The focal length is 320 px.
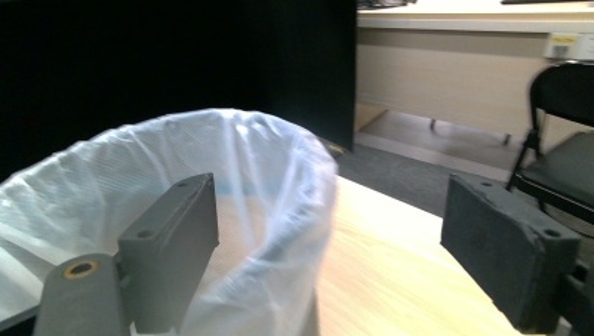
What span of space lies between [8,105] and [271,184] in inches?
41.23

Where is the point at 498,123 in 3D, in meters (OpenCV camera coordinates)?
(0.979, -0.216, 1.542)

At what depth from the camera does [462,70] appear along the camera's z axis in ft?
5.017

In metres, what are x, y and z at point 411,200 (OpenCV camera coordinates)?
(0.572, 0.164, 1.601)

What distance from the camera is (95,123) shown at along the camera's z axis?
112.8 centimetres

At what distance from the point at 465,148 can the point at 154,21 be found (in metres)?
1.746

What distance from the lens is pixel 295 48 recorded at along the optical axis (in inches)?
61.39

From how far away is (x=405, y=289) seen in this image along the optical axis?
1.376 ft

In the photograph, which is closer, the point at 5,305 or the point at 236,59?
the point at 5,305

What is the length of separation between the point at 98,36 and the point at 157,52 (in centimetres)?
20.7

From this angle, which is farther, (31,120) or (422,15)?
(422,15)

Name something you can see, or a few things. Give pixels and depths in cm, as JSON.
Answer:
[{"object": "bag", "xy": [233, 216], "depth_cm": 35.0}]

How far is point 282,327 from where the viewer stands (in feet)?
0.485

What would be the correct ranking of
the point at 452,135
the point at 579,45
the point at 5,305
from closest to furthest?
the point at 5,305, the point at 579,45, the point at 452,135

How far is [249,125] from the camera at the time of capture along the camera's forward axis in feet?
0.922

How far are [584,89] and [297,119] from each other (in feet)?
4.187

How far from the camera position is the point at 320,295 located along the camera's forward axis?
43.2cm

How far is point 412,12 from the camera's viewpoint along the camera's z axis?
1.564 meters
